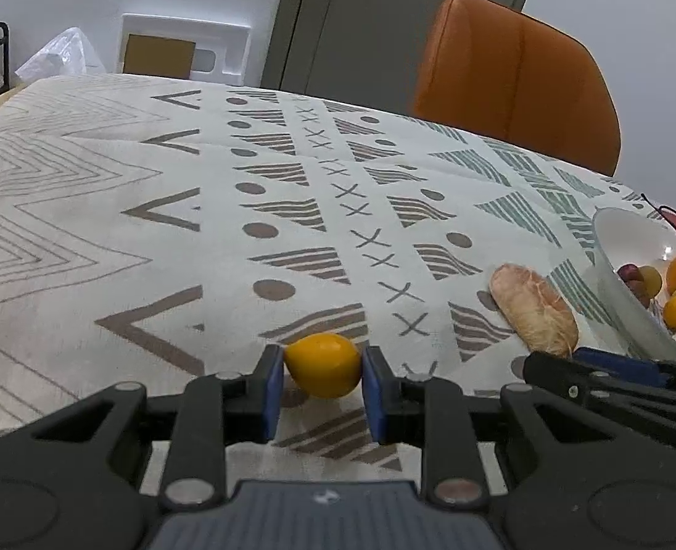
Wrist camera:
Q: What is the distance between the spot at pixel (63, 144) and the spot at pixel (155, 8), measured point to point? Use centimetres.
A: 137.9 centimetres or so.
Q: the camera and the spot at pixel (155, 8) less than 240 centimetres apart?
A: yes
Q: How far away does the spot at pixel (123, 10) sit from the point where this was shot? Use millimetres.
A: 1252 millimetres or so.
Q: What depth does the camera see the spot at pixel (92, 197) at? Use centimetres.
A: That's 22.2 centimetres.
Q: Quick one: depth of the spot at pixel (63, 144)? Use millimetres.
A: About 255 millimetres from the camera.
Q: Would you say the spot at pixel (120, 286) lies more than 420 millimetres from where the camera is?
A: no
